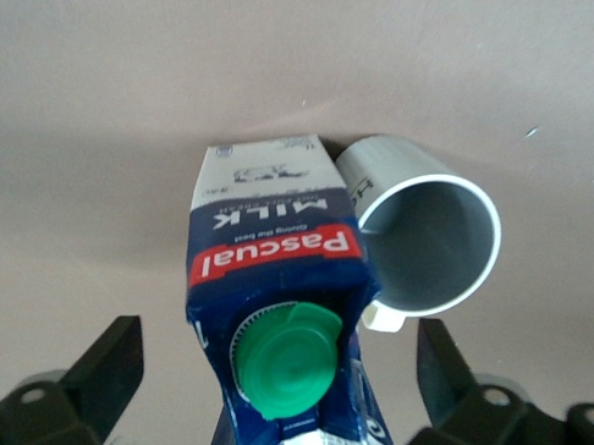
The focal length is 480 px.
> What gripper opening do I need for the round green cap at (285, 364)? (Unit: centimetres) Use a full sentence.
The width of the round green cap at (285, 364) is 3.3cm.
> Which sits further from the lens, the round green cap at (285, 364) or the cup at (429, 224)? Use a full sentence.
Of the cup at (429, 224) and the round green cap at (285, 364), the more distant from the viewpoint is the cup.
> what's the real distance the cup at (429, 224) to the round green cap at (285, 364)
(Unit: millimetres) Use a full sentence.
A straight line from the cup at (429, 224) to the round green cap at (285, 364) would be 185mm long.
